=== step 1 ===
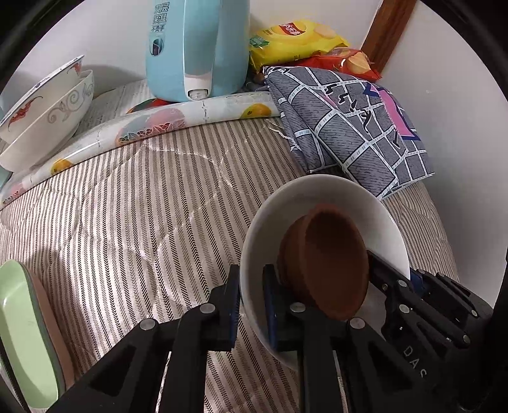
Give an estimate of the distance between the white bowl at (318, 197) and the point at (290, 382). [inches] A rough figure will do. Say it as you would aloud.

six inches

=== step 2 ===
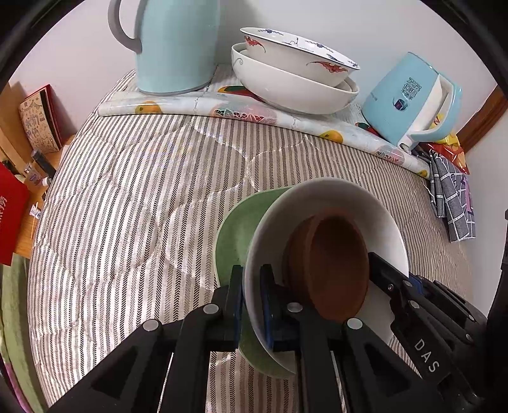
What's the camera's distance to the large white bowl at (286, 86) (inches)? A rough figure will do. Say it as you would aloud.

seven inches

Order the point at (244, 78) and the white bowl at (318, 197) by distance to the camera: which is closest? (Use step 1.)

the white bowl at (318, 197)

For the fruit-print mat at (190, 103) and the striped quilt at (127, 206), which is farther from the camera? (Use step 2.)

the fruit-print mat

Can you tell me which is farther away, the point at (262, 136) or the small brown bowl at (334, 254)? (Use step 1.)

the point at (262, 136)

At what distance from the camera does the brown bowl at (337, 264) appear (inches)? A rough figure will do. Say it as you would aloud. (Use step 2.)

five inches

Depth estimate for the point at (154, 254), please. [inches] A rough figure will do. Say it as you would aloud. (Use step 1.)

five inches

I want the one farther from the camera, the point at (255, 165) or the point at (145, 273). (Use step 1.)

the point at (255, 165)

